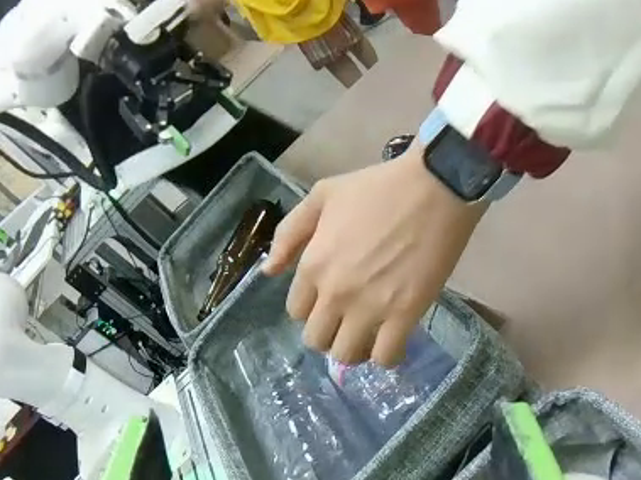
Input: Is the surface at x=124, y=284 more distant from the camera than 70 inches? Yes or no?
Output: yes
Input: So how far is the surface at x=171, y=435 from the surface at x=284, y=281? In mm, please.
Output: Estimated: 490 millimetres.
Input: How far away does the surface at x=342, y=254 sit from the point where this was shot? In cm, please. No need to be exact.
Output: 36 centimetres from the camera.
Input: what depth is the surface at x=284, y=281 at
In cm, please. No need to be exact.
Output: About 62 centimetres.
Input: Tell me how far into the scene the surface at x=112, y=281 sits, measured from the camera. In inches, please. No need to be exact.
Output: Around 93 inches.
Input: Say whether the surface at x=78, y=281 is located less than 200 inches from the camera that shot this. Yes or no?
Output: yes
